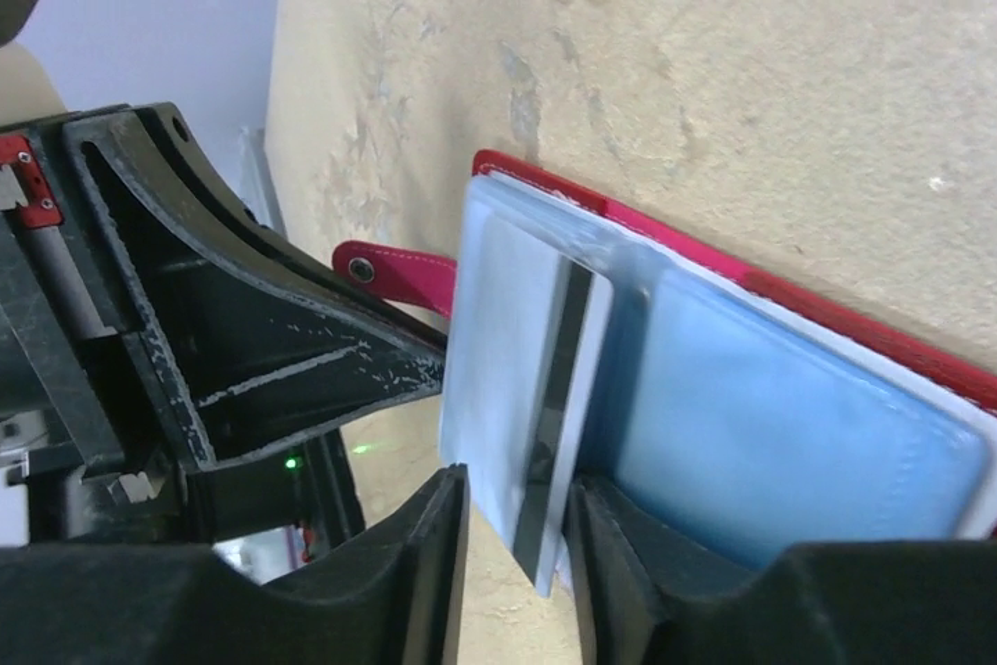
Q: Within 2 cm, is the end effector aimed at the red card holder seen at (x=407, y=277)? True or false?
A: False.
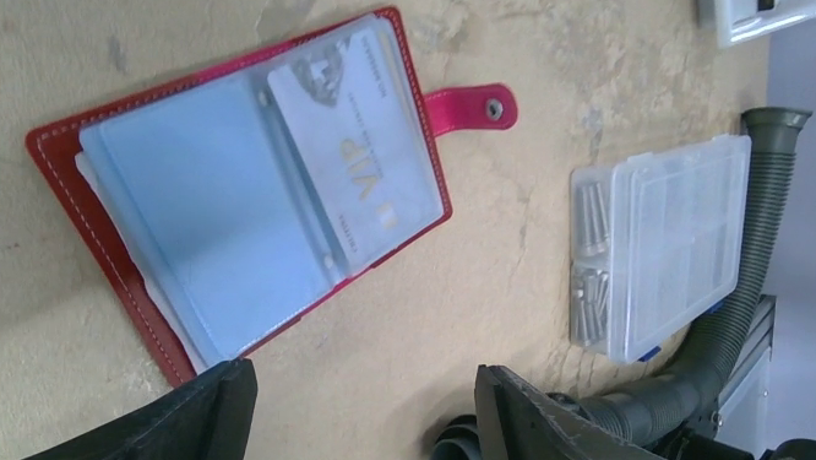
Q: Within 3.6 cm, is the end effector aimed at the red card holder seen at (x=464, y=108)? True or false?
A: False.
